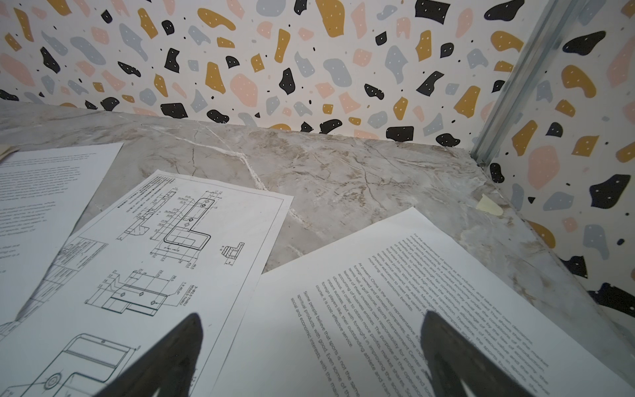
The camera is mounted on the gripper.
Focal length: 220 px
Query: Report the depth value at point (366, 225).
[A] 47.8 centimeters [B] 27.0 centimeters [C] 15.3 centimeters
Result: B
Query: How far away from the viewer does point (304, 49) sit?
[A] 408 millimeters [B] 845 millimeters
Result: A
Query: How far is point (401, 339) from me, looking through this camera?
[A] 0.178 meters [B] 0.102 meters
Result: A
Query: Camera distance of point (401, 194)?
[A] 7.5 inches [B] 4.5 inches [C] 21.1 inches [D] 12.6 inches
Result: D
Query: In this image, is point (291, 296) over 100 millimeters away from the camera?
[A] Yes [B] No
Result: A
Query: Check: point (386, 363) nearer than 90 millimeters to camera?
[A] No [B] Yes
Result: A
